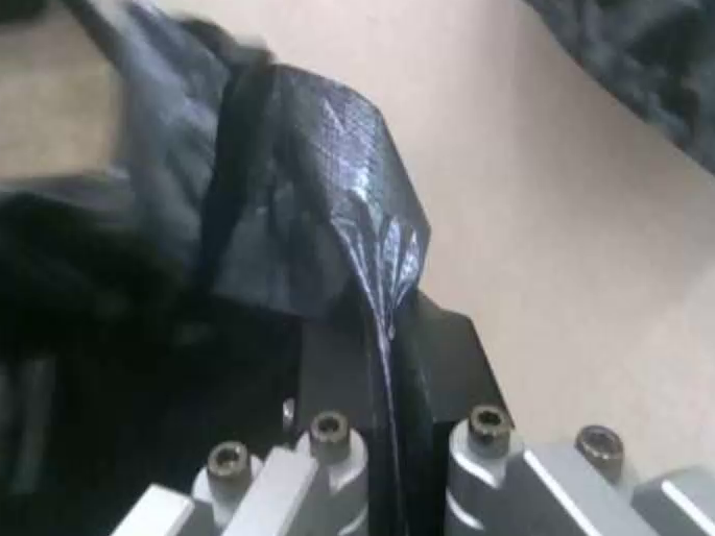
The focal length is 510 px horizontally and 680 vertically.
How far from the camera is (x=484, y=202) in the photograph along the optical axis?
1.700 feet

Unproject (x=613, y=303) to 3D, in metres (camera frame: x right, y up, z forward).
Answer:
(0.226, -0.024, 0.460)

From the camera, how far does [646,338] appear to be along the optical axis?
0.449 m

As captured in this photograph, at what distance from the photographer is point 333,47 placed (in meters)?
0.593

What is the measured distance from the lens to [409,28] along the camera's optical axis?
1.712 ft

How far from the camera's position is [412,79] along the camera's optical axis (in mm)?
535

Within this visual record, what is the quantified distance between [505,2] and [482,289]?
0.212 metres

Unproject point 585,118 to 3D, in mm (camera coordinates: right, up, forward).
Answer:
(188, 93, 433)

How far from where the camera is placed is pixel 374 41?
555 mm

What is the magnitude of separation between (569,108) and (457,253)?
162 millimetres

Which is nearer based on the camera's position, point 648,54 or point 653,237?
point 648,54

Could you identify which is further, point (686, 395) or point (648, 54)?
point (686, 395)

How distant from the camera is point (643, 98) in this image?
1.006ft

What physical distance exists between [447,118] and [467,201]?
67mm

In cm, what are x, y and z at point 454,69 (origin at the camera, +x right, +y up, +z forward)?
(9.2, 14.3, 50.0)

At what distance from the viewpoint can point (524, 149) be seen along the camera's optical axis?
18.75 inches

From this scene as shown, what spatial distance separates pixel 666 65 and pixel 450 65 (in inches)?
9.13

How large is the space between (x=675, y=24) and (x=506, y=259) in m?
0.249

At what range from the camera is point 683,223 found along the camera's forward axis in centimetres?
40.7

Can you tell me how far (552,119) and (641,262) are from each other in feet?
0.383
